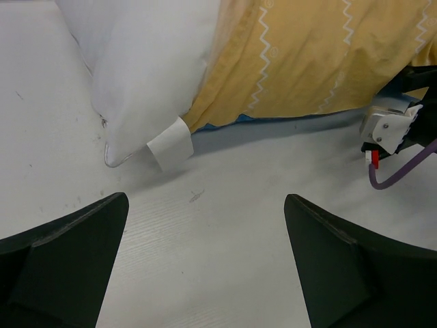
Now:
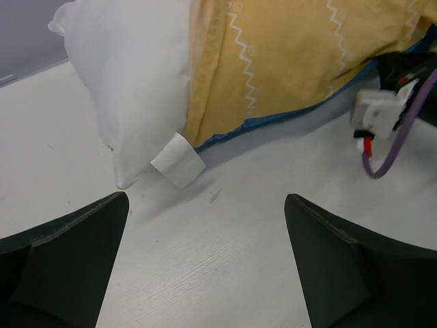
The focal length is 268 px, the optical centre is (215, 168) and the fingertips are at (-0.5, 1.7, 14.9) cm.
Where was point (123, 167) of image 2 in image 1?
[117, 144]
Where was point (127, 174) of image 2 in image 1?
[119, 152]
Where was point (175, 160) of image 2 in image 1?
[170, 144]
